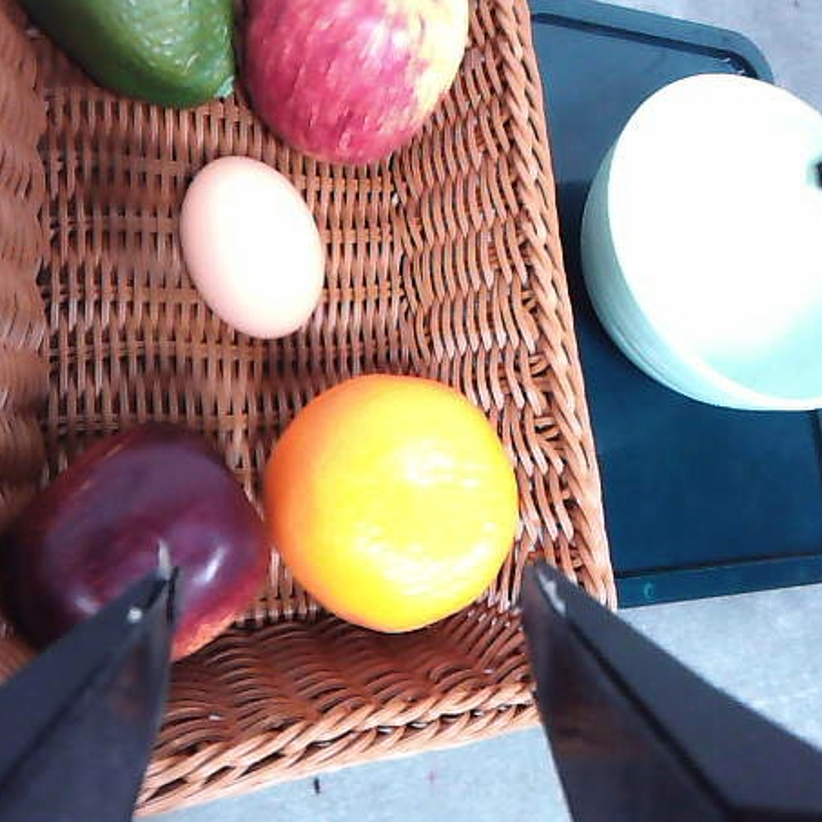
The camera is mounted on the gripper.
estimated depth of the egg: 25.1 cm
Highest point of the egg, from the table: 5.2 cm
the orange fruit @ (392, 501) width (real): 7.3 cm
